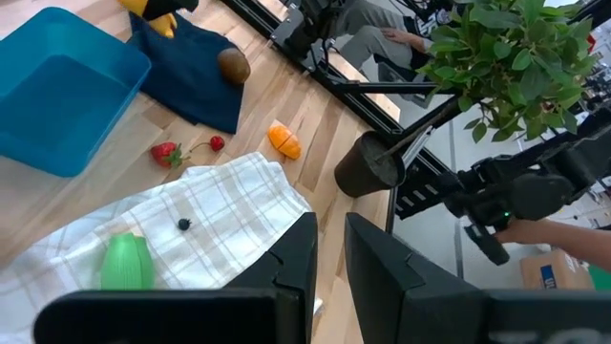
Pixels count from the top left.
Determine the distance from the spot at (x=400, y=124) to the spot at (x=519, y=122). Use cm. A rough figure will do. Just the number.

50

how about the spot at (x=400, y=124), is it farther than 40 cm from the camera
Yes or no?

yes

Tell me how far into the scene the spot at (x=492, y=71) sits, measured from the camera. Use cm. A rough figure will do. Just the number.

38

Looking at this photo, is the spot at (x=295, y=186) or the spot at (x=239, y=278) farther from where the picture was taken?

spot at (x=295, y=186)

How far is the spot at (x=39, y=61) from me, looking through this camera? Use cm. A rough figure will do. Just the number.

39

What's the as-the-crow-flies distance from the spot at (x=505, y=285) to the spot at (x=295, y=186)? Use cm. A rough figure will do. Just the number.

279

